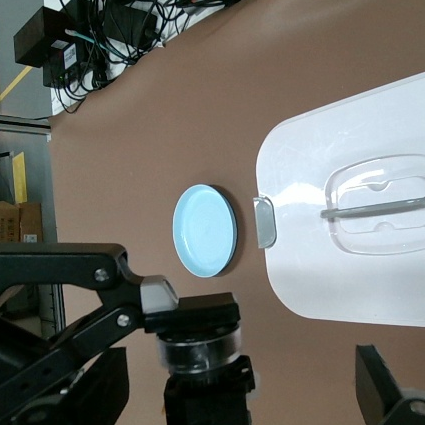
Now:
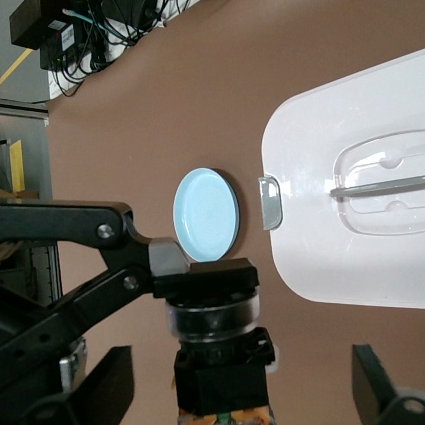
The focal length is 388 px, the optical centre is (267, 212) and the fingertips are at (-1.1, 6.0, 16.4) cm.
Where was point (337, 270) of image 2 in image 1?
[329, 288]
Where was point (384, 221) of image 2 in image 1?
[373, 241]
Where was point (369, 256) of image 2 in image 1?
[359, 275]
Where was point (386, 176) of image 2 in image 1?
[374, 198]
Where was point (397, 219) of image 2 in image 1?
[385, 239]
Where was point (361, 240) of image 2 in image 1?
[351, 259]
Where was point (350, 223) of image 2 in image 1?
[341, 243]
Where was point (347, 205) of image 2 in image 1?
[338, 225]
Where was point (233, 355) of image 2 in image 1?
[217, 384]
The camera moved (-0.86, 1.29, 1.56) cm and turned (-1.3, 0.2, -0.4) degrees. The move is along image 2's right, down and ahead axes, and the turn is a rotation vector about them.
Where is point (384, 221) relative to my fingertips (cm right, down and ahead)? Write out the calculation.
Same point in image 1: (373, 241)
Lens distortion: small
Corrected for the turn = (373, 241) rotated by (1.3, -0.2, 0.4) degrees = (371, 233)
Shift in x = 371 − 384 = -13 px
Pixels from centre = 371 − 267 = 104 px
Depth = (focal length × move right − pixels from centre × move ahead) / shift = (388 × (-0.86) − 104 × 1.56) / (-13) = (-333.68 − 162.24) / (-13) = -495.92 / (-13) = 38.1 cm
Right of the camera = (x − centre x) × depth / focal length = (384 − 267) × 38.1 / 388 = 11.5 cm
Down from the camera = (y − centre y) × depth / focal length = (221 − 212) × 38.1 / 388 = 0.9 cm
From the fingertips = (right, down, depth) − fingertips = (11.5, 0.9, 38.1) − (-1.1, 6.0, 16.4) = (12.6, -5.1, 21.7) cm
Would closing now pinch that exact spot? no
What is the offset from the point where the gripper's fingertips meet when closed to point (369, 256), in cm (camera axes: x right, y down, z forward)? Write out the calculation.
Same point in image 1: (359, 275)
Lens distortion: small
Corrected for the turn = (359, 275) rotated by (1.3, -0.2, 0.4) degrees = (357, 267)
Shift in x = 357 − 369 = -12 px
Pixels from centre = 357 − 267 = 90 px
Depth = (focal length × move right − pixels from centre × move ahead) / shift = (388 × (-0.86) − 90 × 1.56) / (-12) = (-333.68 − 140.4) / (-12) = -474.08 / (-12) = 39.5 cm
Right of the camera = (x − centre x) × depth / focal length = (369 − 267) × 39.5 / 388 = 10.4 cm
Down from the camera = (y − centre y) × depth / focal length = (256 − 212) × 39.5 / 388 = 4.5 cm
From the fingertips = (right, down, depth) − fingertips = (10.4, 4.5, 39.5) − (-1.1, 6.0, 16.4) = (11.5, -1.5, 23.1) cm
Would closing now pinch that exact spot? no
